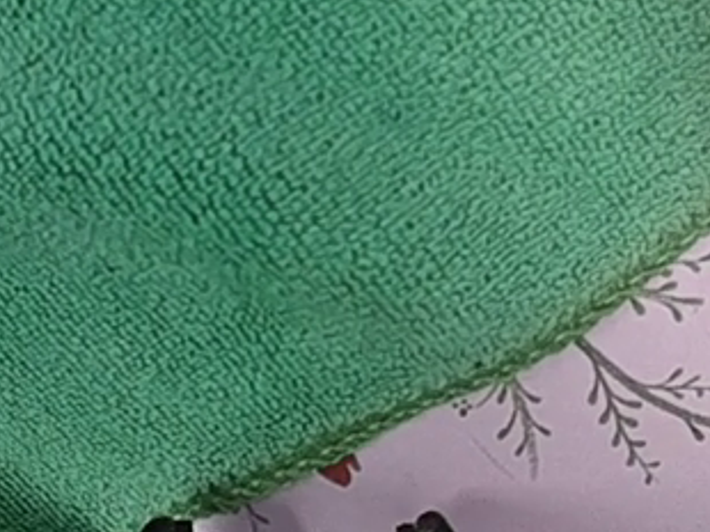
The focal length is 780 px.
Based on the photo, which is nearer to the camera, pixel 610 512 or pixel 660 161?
pixel 660 161

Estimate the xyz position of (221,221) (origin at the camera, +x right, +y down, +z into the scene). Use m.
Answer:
(-0.015, -0.005, 0.085)

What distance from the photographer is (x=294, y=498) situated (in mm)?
104

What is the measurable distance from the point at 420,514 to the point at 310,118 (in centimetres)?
5.7

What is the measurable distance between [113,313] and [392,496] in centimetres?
4.4

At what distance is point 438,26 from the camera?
0.075 m

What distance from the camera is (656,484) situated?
0.333 feet

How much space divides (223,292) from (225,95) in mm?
23

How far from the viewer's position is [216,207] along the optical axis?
84 mm

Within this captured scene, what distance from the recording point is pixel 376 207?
8.4cm

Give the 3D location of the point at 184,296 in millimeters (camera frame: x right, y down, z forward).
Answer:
(-20, 4, 90)

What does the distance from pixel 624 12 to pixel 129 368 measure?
0.071m

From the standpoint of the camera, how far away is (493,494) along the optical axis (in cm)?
10.2

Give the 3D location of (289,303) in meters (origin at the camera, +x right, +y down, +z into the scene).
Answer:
(-0.007, 0.004, 0.090)

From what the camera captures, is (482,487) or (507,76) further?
(482,487)

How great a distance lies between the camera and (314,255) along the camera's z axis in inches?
3.42

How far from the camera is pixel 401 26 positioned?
0.248 ft

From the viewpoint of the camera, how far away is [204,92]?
0.259 feet
